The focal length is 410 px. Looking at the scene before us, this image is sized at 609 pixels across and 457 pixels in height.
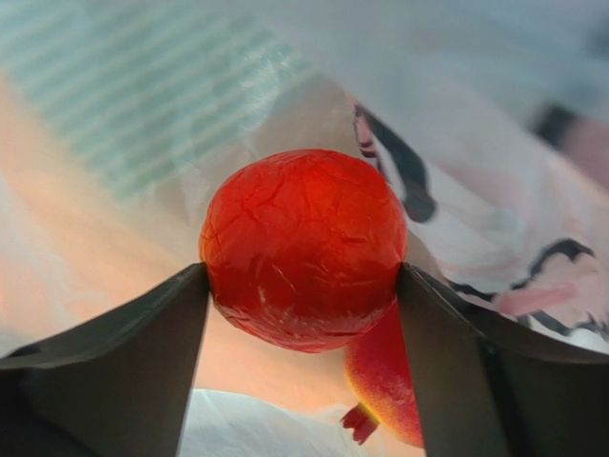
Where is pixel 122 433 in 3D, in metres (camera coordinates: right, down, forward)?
(-0.037, 0.041, 0.082)

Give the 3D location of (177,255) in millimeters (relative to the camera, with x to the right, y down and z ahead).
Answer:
(-68, 15, 220)

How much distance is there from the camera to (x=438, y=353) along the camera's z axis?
0.103 meters

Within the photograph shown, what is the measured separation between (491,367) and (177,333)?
81mm

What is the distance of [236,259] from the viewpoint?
12.7cm

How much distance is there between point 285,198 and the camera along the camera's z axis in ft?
0.408

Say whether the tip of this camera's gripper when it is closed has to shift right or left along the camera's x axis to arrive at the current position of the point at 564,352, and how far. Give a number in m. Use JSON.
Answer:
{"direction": "right", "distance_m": 0.047}

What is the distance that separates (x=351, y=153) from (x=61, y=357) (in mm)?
168

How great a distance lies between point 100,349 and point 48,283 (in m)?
0.171

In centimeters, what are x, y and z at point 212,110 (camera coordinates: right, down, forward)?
(-4.4, -5.6, 19.6)

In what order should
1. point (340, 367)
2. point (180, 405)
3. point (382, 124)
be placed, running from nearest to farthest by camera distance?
point (180, 405)
point (382, 124)
point (340, 367)

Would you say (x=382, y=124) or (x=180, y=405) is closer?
(x=180, y=405)

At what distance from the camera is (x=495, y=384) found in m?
0.073

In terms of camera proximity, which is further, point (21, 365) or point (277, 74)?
point (277, 74)

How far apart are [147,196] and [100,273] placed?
0.167 feet

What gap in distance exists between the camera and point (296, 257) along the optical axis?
12.1cm

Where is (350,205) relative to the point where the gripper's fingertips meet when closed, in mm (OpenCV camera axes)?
(15, -24, -25)

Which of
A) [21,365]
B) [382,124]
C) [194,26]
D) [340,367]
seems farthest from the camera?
[340,367]

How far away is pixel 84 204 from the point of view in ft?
0.678

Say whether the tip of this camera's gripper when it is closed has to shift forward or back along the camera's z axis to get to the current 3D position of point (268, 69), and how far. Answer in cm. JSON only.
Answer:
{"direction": "forward", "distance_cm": 4.2}

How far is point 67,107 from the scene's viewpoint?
19.0cm

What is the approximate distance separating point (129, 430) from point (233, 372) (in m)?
0.162

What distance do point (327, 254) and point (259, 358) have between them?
0.141 meters

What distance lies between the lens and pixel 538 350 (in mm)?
72

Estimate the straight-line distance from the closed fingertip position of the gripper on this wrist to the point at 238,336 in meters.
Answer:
0.103

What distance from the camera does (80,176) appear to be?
0.202 m

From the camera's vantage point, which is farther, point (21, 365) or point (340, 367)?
point (340, 367)
